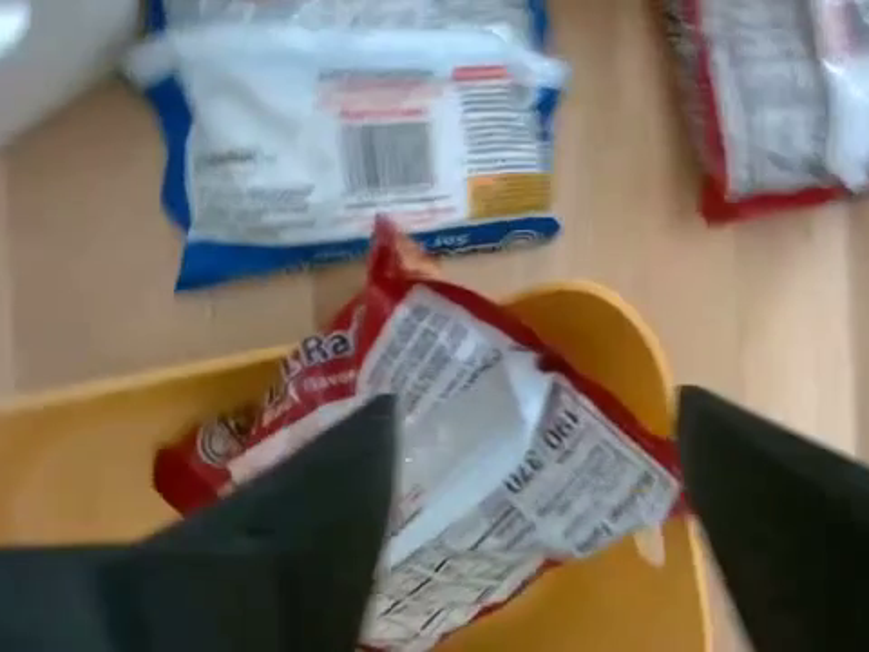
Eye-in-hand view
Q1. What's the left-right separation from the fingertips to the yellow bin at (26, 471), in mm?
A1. 150 mm to the left, more or less.

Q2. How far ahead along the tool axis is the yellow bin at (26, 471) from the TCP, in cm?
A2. 5.7 cm.

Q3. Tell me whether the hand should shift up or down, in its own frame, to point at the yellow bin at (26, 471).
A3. The gripper should go down.

